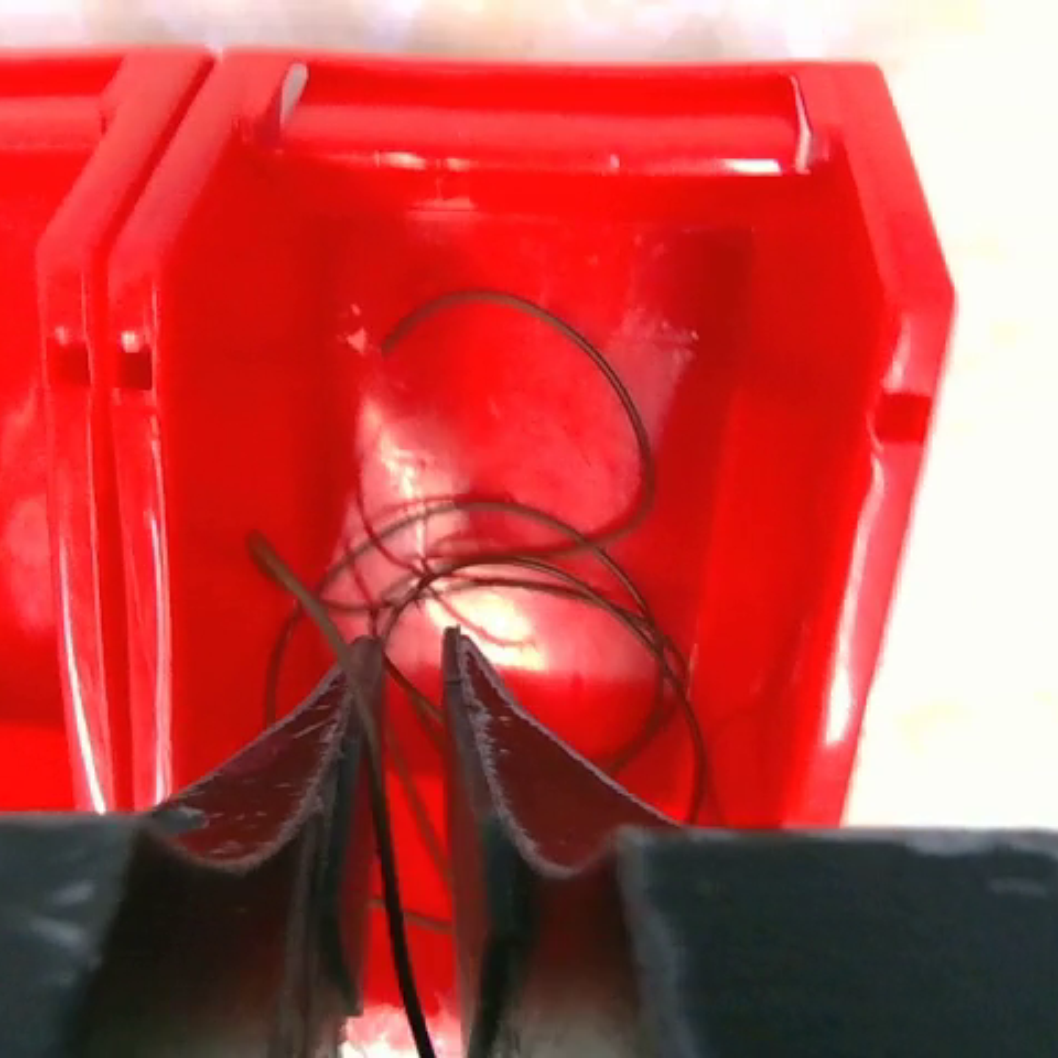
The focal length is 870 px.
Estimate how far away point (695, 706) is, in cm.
20.7
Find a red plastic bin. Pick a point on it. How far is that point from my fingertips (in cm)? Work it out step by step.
Where the fingertips would meet: at (412, 653), depth: about 14.9 cm
Red plastic bin: at (721, 221), depth: about 17.3 cm
Ahead = object depth - fingertip depth = 17.3 - 14.9 = 2.4 cm
Right of the fingertips: about 6.2 cm
Down from the fingertips: about -8.4 cm
Distance = sqrt(ahead^2 + right^2 + down^2) = sqrt(2.4^2 + 6.2^2 + (-8.4)^2) = 10.7 cm
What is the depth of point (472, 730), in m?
0.10
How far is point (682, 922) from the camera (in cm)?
3.2
